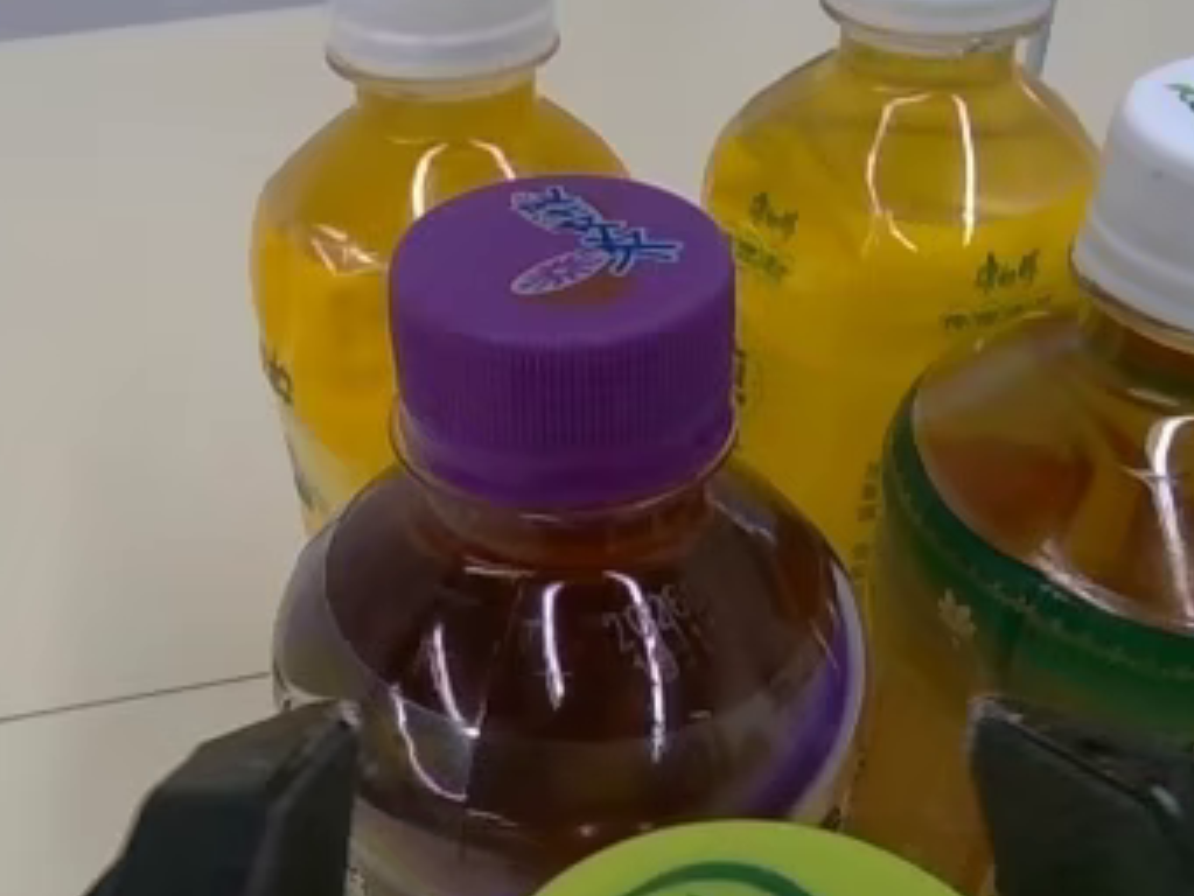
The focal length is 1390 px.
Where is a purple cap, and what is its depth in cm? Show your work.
Position in the image: (558, 299)
Edge pixels: (393, 343), (730, 343)
Size in pixels = 730 − 393 = 337 px
Actual size ≈ 2.7 cm
Distance = focal length × actual size / size in pixels = 1390 × 2.7 / 337 = 11.1 cm
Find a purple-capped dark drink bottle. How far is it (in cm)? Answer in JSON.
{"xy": [589, 638], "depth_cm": 12.3}
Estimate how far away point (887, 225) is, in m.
0.191
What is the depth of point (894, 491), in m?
0.160
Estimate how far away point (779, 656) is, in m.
0.128
